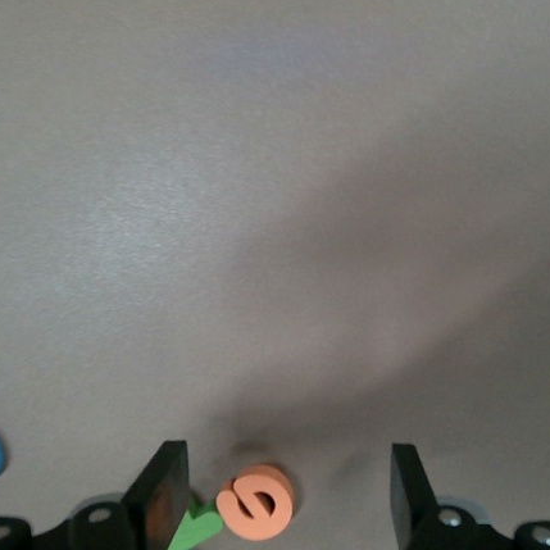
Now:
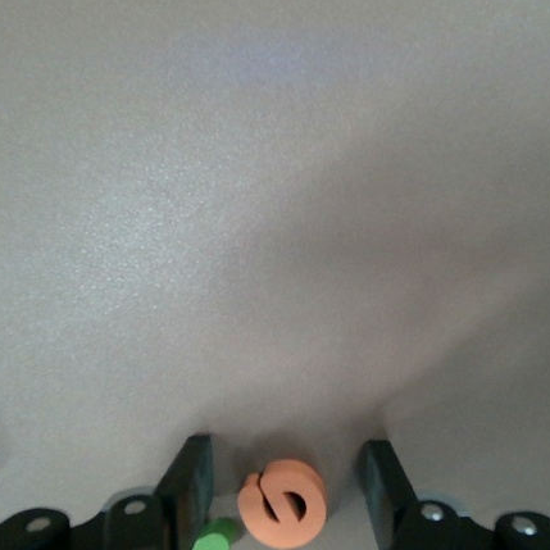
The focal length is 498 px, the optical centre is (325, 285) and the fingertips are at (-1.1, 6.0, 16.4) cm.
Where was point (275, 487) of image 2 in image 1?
[247, 489]
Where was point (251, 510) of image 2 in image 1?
[228, 509]
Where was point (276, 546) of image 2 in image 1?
[251, 537]
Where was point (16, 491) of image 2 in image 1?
[30, 482]
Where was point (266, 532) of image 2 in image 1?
[241, 526]
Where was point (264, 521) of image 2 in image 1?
[240, 517]
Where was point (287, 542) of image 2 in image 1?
[261, 534]
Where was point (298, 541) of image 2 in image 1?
[270, 533]
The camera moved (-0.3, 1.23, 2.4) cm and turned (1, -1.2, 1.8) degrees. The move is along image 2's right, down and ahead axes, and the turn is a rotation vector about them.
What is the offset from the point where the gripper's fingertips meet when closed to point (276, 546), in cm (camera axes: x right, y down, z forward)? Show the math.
Same point in image 1: (251, 537)
Lens distortion: small
Corrected for the turn = (251, 537) rotated by (-1, 1.2, -1.8) degrees = (269, 549)
Disparity in x = 269 - 276 = -7 px, too small to triangulate
Estimated depth ≈ 14.5 cm
Right of the camera = (x - centre x) · depth / focal length = (276 - 325) · 14.5 / 498 = -1.4 cm
Down from the camera = (y - centre y) · depth / focal length = (546 - 285) · 14.5 / 498 = 7.6 cm
Offset = (right, down, depth) - fingertips = (-1.4, 7.6, 14.5) - (-1.1, 6.0, 16.4) = (-0.3, 1.6, -1.9) cm
Between the fingers? maybe
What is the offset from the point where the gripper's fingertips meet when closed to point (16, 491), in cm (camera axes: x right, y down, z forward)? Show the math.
Same point in image 1: (30, 482)
Lens distortion: small
Corrected for the turn = (30, 482) rotated by (-1, 1.2, -1.8) degrees = (48, 499)
Disparity in x = 48 - 16 = 32 px
Pixels from centre = 48 - 325 = -277 px
Depth = (focal length · move right - pixels from centre · move ahead) / disparity = (498 · (-0.3) - (-277) · 2.4) / 32 = (-149.4 - (-664.8)) / 32 = 515.4 / 32 = 16.1 cm
Right of the camera ≈ -10.1 cm
Down from the camera ≈ 6.8 cm
Offset = (right, down, depth) - fingertips = (-10.1, 6.8, 16.1) - (-1.1, 6.0, 16.4) = (-9.0, 0.8, -0.3) cm
Between the fingers? no
